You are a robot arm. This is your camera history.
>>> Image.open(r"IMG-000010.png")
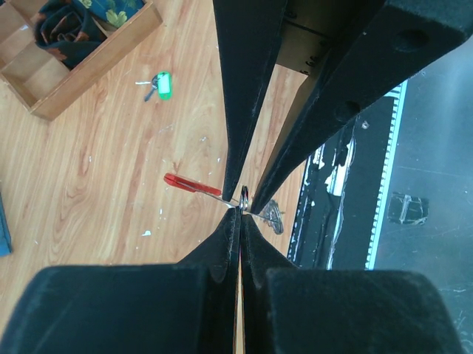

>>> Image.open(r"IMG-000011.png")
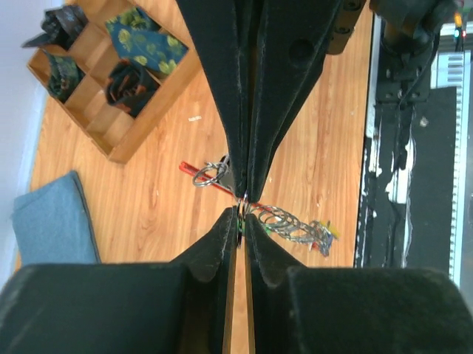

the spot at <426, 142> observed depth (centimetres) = 40.8
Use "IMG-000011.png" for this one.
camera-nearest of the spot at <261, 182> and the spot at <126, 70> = spot at <261, 182>
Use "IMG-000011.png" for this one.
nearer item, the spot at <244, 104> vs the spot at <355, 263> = spot at <244, 104>
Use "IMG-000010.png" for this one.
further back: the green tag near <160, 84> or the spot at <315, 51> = green tag near <160, 84>
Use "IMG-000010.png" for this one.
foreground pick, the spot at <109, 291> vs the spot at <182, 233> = spot at <109, 291>
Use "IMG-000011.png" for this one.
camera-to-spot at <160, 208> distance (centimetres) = 54.0
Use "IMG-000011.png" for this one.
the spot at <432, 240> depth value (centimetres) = 39.0
